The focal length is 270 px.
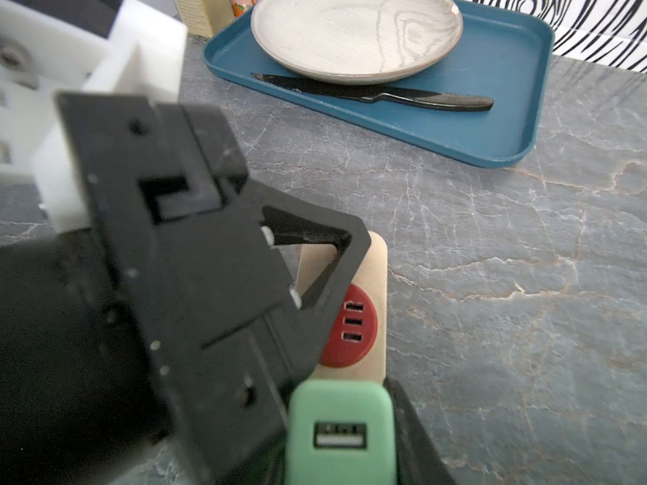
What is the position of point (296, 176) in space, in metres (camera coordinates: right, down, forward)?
(-0.020, -0.047, 0.207)

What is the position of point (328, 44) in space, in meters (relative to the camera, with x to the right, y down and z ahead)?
(0.006, -0.183, 0.268)

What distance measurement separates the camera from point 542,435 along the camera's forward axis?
0.122 m

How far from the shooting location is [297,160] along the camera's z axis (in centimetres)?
21.5

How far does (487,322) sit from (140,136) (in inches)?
6.67

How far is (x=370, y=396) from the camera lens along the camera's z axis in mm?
68

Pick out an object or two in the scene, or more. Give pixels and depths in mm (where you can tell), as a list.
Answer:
- black knife (378, 96): 234 mm
- beige power strip (368, 268)
- green charger (339, 402)

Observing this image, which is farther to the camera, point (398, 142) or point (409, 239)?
point (398, 142)

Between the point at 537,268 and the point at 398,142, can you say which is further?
the point at 398,142

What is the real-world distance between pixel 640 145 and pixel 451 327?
0.735 feet

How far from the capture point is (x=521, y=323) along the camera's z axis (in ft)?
0.480

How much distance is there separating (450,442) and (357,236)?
10.1 centimetres

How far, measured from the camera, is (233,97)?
0.256 metres

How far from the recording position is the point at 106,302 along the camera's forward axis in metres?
0.056

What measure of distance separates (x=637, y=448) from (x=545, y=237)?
10.6 centimetres

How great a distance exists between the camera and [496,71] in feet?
0.812

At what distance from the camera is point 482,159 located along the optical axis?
189mm

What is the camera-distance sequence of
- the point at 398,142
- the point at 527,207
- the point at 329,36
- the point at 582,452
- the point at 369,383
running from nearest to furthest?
the point at 369,383
the point at 582,452
the point at 527,207
the point at 398,142
the point at 329,36
